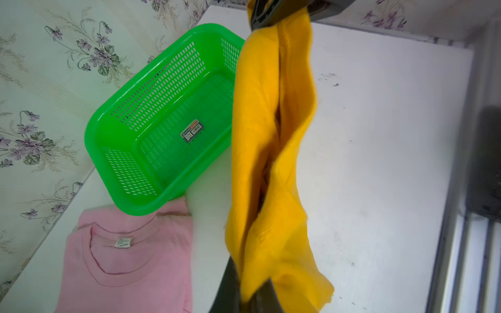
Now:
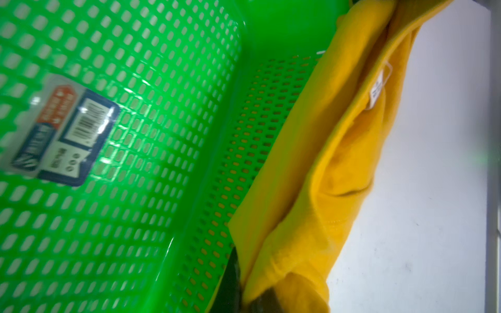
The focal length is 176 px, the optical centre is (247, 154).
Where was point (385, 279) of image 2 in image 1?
[340, 214]
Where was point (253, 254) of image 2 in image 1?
moved
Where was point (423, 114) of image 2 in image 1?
[382, 125]
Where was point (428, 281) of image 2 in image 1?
[375, 224]
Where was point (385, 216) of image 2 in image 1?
[344, 180]
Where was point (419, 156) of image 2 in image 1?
[375, 150]
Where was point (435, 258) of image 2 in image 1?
[382, 211]
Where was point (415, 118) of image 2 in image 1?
[374, 128]
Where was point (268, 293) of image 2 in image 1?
on the gripper
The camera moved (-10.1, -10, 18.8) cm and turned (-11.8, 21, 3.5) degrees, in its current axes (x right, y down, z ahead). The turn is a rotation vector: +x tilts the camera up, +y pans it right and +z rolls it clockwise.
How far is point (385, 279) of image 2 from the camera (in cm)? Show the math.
Match in image 1: (340, 214)
Lens distortion: small, but non-square pixels can throw off triangulation
Estimated depth ≈ 18.4 cm
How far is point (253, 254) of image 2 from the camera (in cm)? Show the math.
Match in image 1: it moved, so can't triangulate
Estimated depth ≈ 6.9 cm
